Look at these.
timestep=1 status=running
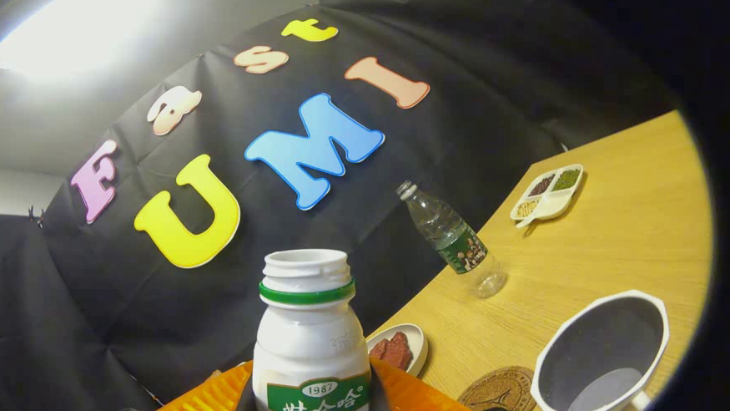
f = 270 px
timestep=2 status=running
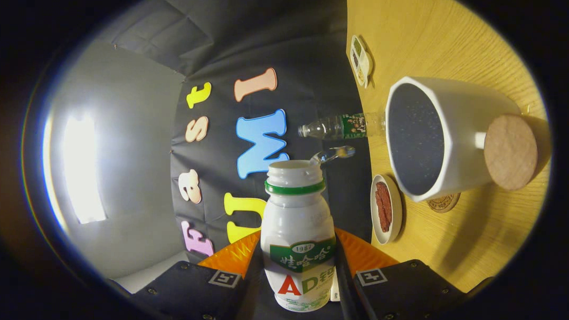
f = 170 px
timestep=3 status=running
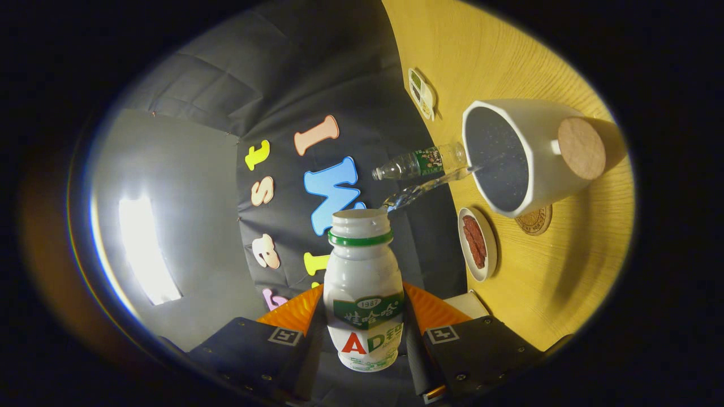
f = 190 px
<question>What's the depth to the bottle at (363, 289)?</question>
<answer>9.6 cm, roughly.</answer>
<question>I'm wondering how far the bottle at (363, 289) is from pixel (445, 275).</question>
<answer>Somewhere around 61.2 cm.</answer>
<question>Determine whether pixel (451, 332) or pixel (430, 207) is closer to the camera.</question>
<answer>Pixel (451, 332) sits closer.</answer>
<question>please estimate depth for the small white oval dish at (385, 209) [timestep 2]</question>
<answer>That's 27.4 cm.</answer>
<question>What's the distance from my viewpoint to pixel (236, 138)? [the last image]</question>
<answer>107.4 cm.</answer>
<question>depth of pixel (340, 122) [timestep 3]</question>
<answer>Estimated at 80.6 cm.</answer>
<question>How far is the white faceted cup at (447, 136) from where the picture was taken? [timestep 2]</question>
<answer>4.2 cm or so.</answer>
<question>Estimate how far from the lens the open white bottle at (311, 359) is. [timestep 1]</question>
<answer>Looks like 8.4 cm.</answer>
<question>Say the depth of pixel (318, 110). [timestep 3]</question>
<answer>About 84.6 cm.</answer>
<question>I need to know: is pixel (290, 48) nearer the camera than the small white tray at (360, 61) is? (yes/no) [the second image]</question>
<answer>no</answer>
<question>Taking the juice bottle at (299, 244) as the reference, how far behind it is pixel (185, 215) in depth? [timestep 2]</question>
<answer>91.8 cm.</answer>
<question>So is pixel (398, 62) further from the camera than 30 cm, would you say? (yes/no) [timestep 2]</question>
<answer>no</answer>
